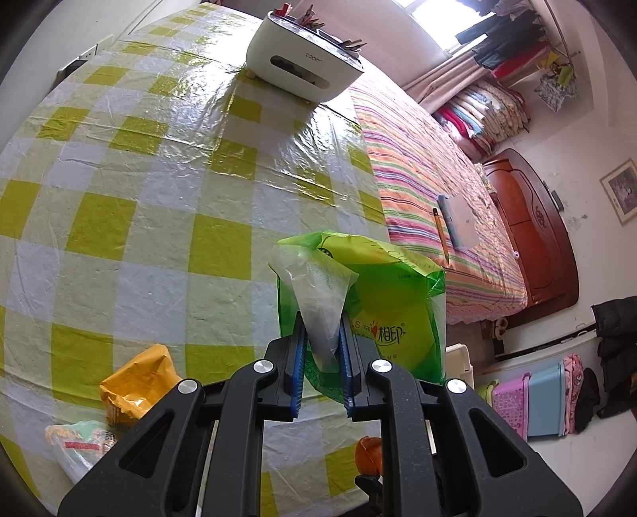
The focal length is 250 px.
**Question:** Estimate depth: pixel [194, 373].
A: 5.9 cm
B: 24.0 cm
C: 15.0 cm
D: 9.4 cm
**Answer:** C

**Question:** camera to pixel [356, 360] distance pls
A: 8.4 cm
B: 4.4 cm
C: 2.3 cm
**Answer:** A

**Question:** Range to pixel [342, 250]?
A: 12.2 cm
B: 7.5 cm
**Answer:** A

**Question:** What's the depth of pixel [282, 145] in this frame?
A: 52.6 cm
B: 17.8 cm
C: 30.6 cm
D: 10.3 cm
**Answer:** C

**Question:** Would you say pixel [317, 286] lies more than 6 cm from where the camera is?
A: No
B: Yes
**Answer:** B

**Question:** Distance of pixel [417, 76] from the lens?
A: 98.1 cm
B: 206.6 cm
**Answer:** B

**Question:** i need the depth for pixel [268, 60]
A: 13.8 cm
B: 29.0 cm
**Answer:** B

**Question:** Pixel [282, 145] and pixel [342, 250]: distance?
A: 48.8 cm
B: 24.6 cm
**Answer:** B

